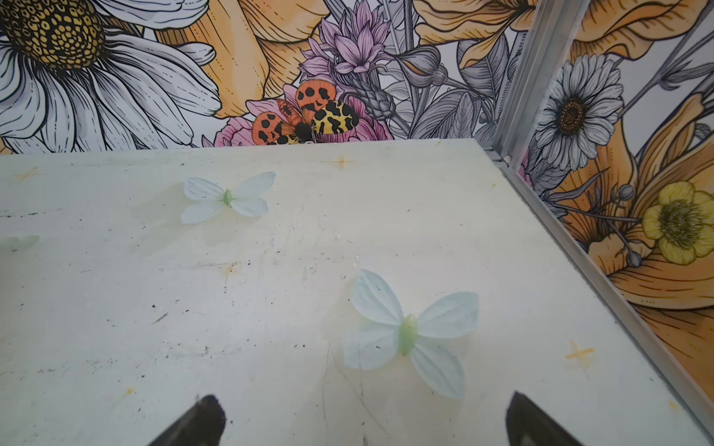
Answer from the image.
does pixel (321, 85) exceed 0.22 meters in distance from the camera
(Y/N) Y.
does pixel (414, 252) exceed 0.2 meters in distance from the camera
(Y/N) Y.
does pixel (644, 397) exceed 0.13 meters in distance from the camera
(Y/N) Y.
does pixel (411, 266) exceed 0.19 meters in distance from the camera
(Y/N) Y.
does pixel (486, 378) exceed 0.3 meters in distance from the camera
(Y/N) N.
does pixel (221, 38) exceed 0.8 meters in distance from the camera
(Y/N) N.
